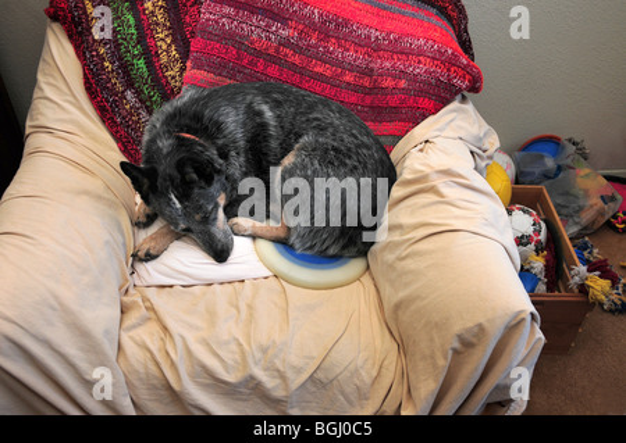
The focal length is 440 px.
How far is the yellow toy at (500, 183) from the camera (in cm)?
265.6
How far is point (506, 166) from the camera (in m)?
3.009
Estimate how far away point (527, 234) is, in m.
2.428
